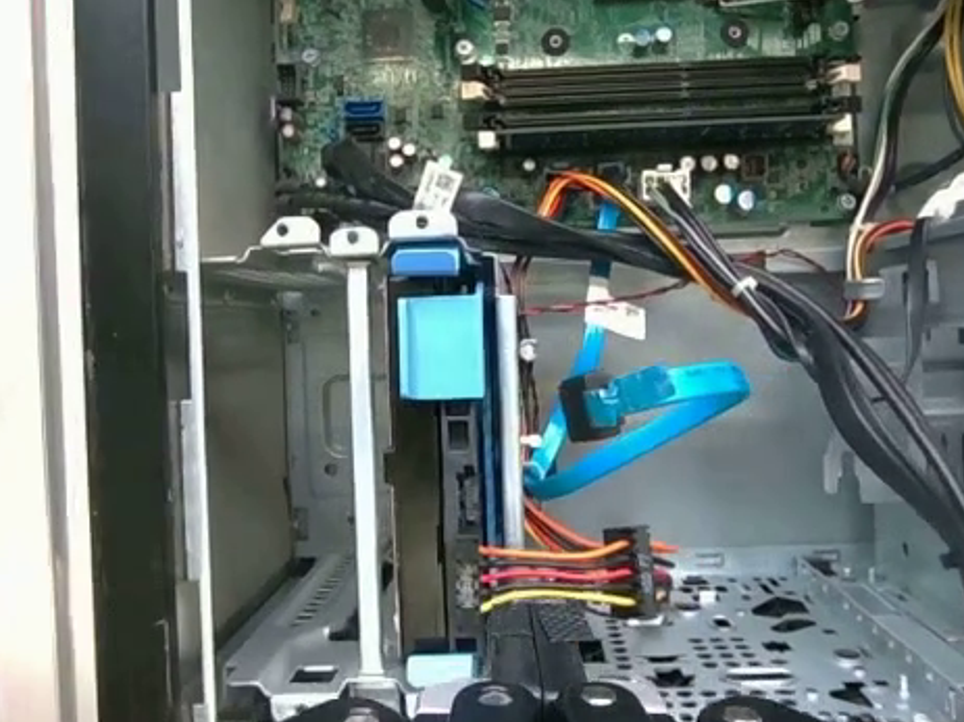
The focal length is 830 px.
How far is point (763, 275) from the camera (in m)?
0.296
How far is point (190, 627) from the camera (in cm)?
20.3
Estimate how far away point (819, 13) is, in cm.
34.0
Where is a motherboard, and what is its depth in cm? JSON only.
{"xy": [498, 9], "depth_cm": 34.8}
